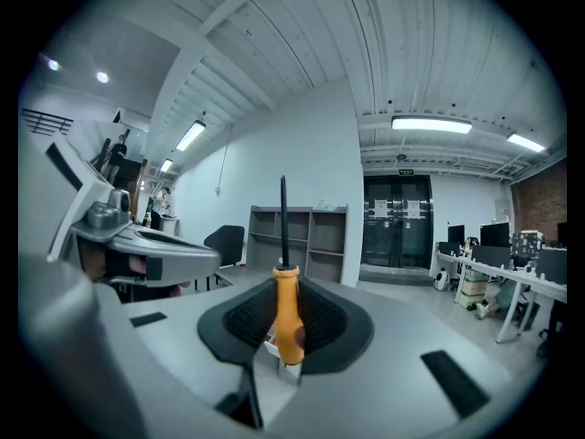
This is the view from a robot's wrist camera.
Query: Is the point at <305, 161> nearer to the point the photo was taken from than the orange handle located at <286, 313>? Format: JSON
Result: {"estimate": false}
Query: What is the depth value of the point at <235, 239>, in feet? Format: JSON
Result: {"estimate_ft": 4.0}
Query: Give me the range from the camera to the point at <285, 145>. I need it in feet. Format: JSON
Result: {"estimate_ft": 4.1}
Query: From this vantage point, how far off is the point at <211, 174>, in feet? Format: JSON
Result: {"estimate_ft": 6.8}
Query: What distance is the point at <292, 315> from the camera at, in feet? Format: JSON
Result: {"estimate_ft": 0.3}
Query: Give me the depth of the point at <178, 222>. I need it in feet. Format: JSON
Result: {"estimate_ft": 9.7}
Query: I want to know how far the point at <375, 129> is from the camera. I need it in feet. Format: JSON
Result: {"estimate_ft": 5.6}
